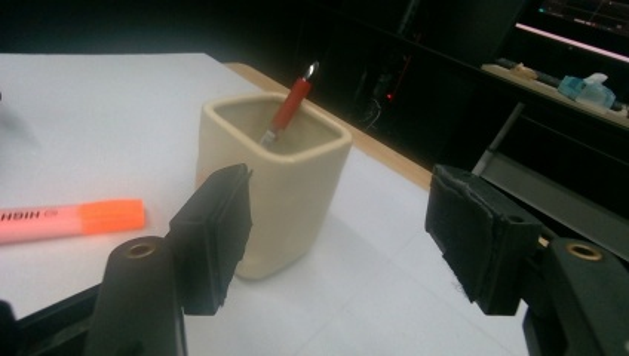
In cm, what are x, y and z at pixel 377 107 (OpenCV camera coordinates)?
(38.9, -43.2, 195.2)

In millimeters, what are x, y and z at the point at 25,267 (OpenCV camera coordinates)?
(-178, 55, 198)

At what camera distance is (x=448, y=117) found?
159.6 centimetres

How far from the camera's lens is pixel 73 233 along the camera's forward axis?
0.220 metres

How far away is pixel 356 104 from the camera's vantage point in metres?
1.831

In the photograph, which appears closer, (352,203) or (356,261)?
(356,261)

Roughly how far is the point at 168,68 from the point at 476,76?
33.90 inches

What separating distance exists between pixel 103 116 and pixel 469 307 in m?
0.414

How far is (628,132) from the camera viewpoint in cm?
81.5

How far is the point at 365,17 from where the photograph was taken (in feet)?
4.889

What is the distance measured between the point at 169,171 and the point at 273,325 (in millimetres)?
182

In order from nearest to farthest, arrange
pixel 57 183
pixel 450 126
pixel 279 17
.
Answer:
1. pixel 57 183
2. pixel 279 17
3. pixel 450 126

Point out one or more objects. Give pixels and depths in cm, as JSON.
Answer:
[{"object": "cup", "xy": [275, 184], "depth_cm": 17.9}, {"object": "highlighter", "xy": [70, 220], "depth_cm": 22.0}, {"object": "pen", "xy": [290, 111], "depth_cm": 23.3}]

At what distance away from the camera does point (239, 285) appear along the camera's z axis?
228mm

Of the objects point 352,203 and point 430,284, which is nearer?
point 430,284

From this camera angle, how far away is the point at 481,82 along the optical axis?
959 mm

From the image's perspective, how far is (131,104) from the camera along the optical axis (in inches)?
15.35

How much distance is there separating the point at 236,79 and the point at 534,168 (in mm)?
1419
